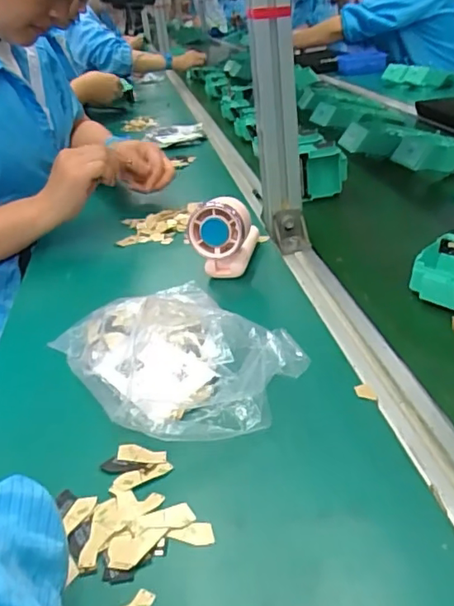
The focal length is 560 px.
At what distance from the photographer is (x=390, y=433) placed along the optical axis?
387mm

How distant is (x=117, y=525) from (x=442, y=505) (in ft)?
0.615

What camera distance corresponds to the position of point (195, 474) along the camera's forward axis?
37.4cm

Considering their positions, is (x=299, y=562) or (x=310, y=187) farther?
(x=310, y=187)

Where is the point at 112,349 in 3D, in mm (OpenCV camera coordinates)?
(-96, 38, 475)

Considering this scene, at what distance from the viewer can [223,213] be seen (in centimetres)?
55.3

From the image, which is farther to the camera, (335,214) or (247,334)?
(335,214)

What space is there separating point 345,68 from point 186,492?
5.531 ft

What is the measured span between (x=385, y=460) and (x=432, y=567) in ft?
0.240

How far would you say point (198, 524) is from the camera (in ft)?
1.116

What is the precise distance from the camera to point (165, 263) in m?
0.661

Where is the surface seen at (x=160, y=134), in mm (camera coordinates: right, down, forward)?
(-141, -358, 1144)

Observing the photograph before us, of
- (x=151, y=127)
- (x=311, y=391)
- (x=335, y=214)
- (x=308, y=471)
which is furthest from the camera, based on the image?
(x=151, y=127)

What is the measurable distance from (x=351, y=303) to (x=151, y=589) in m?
0.314

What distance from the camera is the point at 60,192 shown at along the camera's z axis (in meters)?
0.668

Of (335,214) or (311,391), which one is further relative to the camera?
(335,214)

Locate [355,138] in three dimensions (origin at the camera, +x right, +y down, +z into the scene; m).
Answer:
(0.223, -0.287, 0.943)

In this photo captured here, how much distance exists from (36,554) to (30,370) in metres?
0.413

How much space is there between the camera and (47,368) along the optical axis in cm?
65.9

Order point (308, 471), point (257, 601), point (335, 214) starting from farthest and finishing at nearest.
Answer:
1. point (335, 214)
2. point (308, 471)
3. point (257, 601)

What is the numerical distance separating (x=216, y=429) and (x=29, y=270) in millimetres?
423

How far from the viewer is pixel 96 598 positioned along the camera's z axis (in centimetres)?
31.3

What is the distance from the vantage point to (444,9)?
5.830ft
